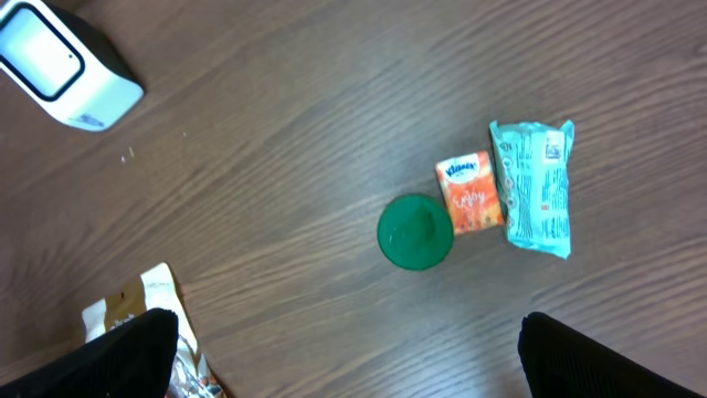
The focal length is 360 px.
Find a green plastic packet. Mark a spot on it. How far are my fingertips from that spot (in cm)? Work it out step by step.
Where the fingertips would meet: pixel (349, 329), depth ≈ 9.5 cm
Green plastic packet: pixel (531, 144), depth ≈ 34.2 cm
Forward = object depth - fingertip depth = 34.2 - 9.5 = 24.7 cm
Right of the fingertips ≈ 17.4 cm
Down from the fingertips ≈ -8.6 cm
Distance = sqrt(forward^2 + right^2 + down^2) = sqrt(24.7^2 + 17.4^2 + (-8.6)^2) = 31.4 cm
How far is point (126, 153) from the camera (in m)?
0.457
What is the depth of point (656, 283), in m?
0.347
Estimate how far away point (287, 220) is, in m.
0.419
